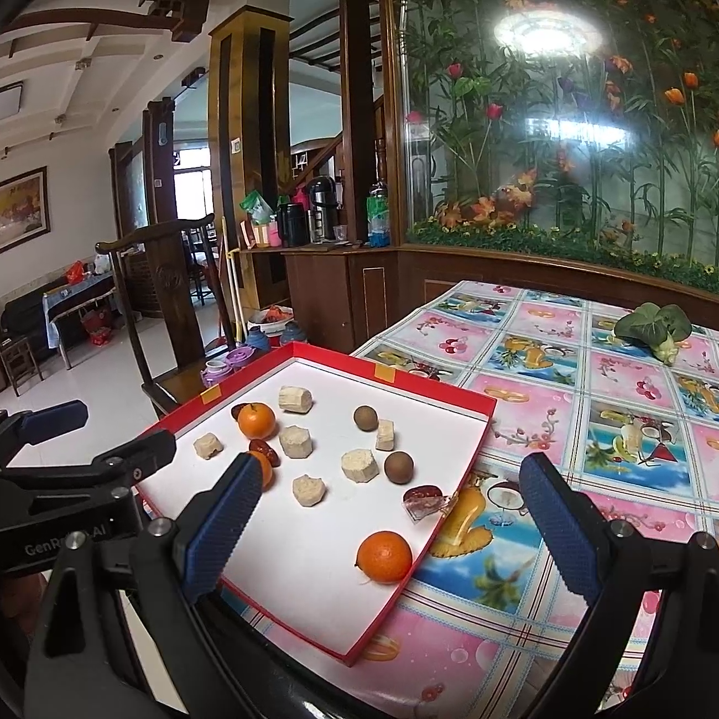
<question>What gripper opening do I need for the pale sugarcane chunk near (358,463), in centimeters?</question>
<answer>2.6 cm</answer>
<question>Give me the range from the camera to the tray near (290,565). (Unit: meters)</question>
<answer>0.187 m</answer>
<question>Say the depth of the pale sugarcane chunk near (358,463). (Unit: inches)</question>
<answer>10.0 in</answer>
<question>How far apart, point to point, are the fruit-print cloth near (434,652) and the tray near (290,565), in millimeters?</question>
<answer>107 mm</answer>
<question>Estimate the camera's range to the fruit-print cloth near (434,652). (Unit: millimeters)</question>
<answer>137 mm</answer>
